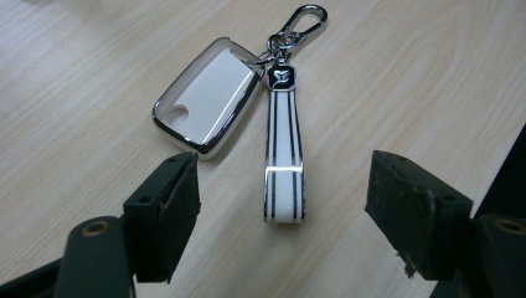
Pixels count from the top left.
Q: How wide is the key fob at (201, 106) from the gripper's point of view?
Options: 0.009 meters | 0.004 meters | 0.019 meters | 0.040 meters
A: 0.040 meters
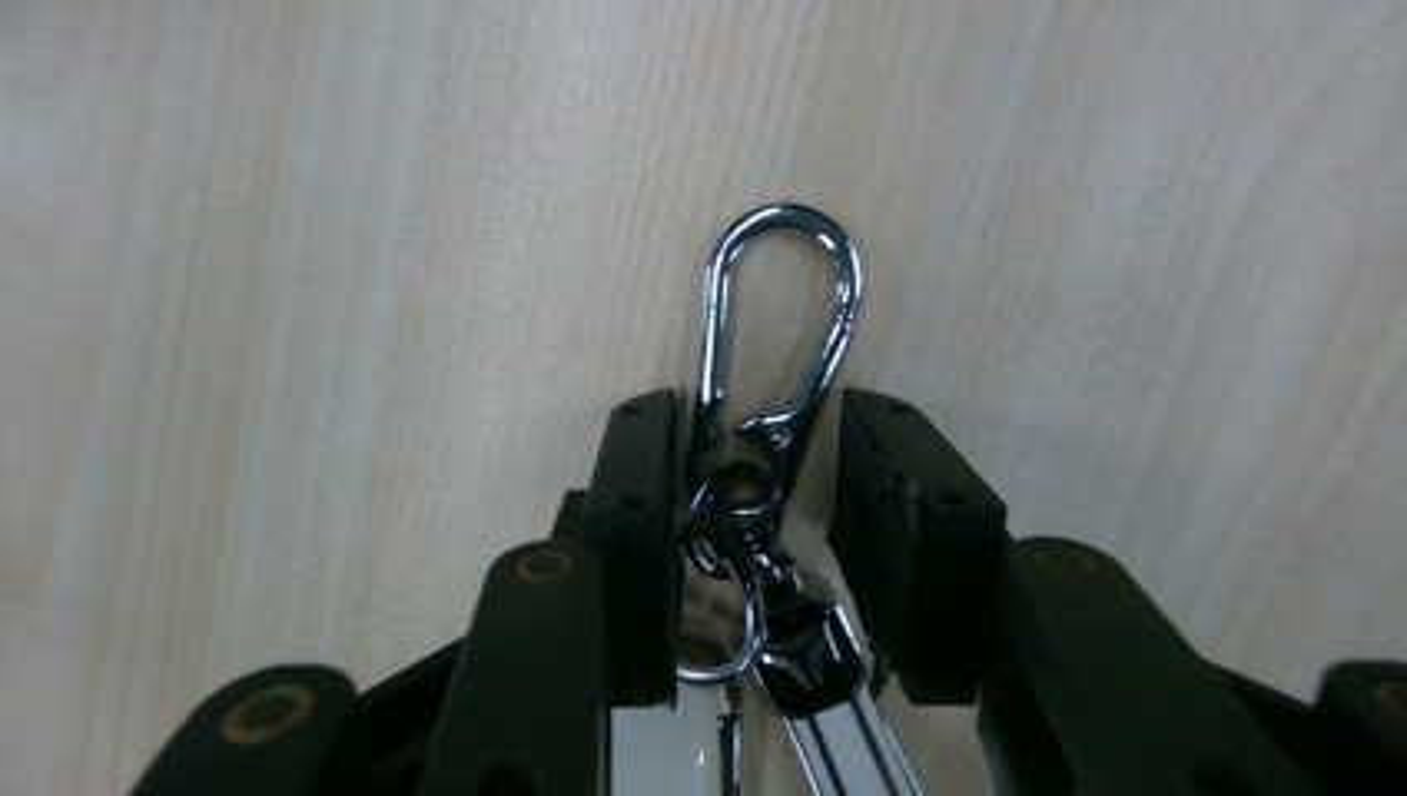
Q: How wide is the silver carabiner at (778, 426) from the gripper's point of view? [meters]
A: 0.019 meters
